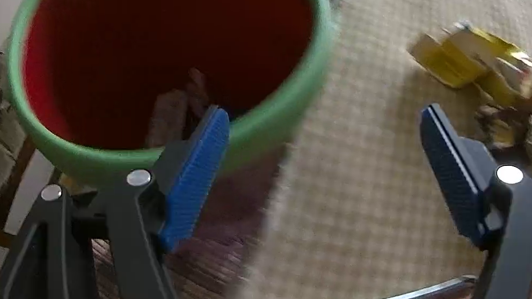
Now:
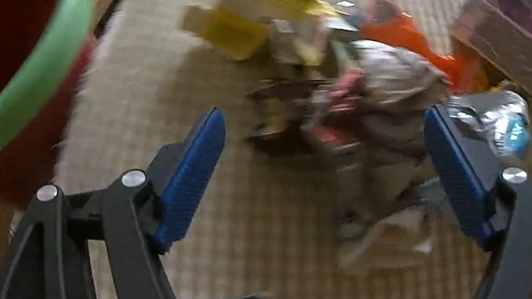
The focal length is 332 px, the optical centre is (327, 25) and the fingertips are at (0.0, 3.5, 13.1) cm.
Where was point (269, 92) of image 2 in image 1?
[496, 115]
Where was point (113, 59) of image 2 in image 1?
[338, 69]
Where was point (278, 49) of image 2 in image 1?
[506, 82]
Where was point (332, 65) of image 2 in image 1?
out of view
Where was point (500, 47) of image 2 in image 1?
out of view
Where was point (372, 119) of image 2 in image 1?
out of view
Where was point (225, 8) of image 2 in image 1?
[450, 42]
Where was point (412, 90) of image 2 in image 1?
out of view
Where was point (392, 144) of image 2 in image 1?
out of view
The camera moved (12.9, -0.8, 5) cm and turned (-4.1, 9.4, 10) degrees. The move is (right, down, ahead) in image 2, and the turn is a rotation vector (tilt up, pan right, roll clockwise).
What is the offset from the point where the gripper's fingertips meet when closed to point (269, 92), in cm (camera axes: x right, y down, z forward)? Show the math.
Match in image 1: (496, 115)
Lens distortion: too large to triangulate
Depth by eye ≈ 19.7 cm
Right of the camera ≈ -3.6 cm
Down from the camera ≈ 4.1 cm
From the fingertips = (right, down, depth) - fingertips = (-3.6, 4.1, 19.7) - (0.0, 3.5, 13.1) = (-3.6, 0.6, 6.6) cm
Would the fingertips close on that exact spot? no
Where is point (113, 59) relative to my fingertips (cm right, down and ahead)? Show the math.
Match in image 1: (338, 69)
Lens distortion: too large to triangulate
Depth by eye ≈ 20.9 cm
Right of the camera ≈ -16.0 cm
Down from the camera ≈ 2.5 cm
From the fingertips = (right, down, depth) - fingertips = (-16.0, 2.5, 20.9) - (0.0, 3.5, 13.1) = (-16.0, -1.0, 7.8) cm
Would the fingertips close on that exact spot? no
